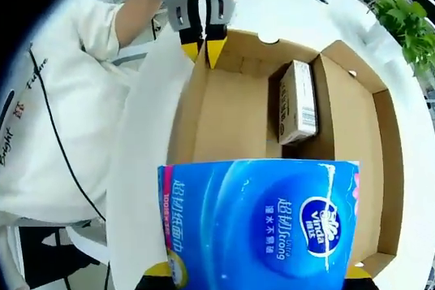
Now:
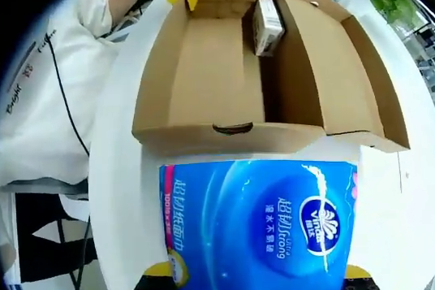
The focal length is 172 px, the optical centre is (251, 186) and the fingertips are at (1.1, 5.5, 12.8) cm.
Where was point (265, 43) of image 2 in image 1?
[293, 138]
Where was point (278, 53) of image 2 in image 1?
[304, 146]
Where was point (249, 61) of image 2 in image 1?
[272, 146]
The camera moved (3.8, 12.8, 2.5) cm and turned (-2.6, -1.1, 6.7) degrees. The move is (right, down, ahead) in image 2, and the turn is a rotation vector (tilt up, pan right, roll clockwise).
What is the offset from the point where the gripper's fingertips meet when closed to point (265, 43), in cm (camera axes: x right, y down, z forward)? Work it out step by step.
In image 1: (293, 138)
Lens distortion: too large to triangulate
Depth by eye ~ 18.4 cm
Right of the camera ~ 2.1 cm
Down from the camera ~ -20.8 cm
From the fingertips = (right, down, depth) - fingertips = (2.1, -20.8, 18.4) - (1.1, 5.5, 12.8) = (1.0, -26.3, 5.6) cm
Is that point where the fingertips would close? no
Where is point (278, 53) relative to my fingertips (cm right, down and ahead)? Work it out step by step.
In image 1: (304, 146)
Lens distortion: too large to triangulate
Depth by eye ~ 18.9 cm
Right of the camera ~ 3.9 cm
Down from the camera ~ -19.1 cm
From the fingertips = (right, down, depth) - fingertips = (3.9, -19.1, 18.9) - (1.1, 5.5, 12.8) = (2.8, -24.6, 6.1) cm
Is that point where the fingertips would close? no
